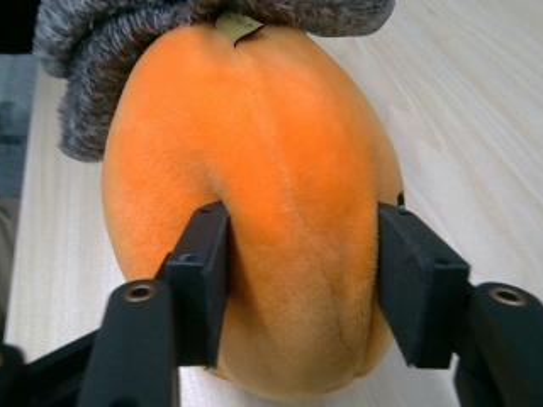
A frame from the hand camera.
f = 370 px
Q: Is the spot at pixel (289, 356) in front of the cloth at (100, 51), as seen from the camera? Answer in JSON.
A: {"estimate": true}
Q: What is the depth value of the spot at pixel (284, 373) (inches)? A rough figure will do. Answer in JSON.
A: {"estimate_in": 4}
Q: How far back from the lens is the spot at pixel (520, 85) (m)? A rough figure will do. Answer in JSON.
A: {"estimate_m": 0.27}
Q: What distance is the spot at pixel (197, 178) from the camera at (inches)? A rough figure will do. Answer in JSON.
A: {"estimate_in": 4}
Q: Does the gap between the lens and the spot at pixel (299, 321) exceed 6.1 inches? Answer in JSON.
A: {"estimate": false}
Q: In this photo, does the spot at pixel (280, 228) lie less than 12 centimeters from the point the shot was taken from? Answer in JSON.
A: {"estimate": true}
